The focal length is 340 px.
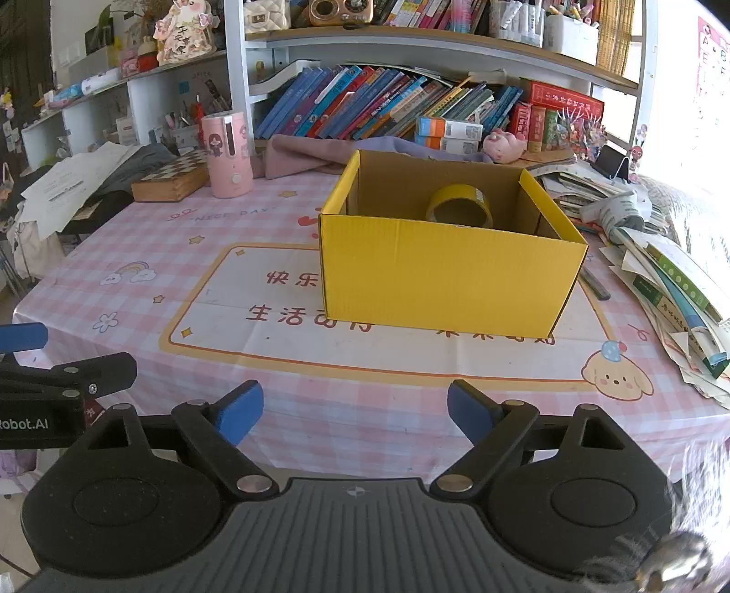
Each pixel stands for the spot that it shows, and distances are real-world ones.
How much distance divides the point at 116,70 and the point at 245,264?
101.9 centimetres

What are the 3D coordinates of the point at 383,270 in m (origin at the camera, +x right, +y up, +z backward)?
(0.026, 0.030, -0.304)

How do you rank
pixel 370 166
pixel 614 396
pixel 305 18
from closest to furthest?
pixel 614 396, pixel 370 166, pixel 305 18

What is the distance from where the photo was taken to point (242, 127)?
553mm

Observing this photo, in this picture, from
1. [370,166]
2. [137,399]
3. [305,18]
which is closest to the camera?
[137,399]

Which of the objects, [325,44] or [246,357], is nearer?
[246,357]

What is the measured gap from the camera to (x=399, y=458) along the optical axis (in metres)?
0.299

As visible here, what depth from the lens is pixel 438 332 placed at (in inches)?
13.43

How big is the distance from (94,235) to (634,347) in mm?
929

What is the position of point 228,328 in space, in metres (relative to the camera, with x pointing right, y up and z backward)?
(-0.133, -0.026, -0.347)

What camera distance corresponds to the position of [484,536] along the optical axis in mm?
42

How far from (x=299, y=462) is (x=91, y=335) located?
0.983 feet

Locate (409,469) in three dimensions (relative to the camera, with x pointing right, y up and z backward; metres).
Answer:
(0.055, -0.163, -0.304)

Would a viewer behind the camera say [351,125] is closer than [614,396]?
No

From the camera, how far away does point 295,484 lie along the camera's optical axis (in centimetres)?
5.7

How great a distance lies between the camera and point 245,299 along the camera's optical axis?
381mm

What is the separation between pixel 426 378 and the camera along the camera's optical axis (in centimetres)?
30.0

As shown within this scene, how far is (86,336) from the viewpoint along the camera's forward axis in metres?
0.330

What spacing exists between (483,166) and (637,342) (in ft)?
1.038

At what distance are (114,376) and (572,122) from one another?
2.976ft

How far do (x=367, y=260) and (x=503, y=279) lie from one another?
125mm

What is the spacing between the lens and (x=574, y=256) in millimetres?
260

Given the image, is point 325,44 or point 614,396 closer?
point 614,396
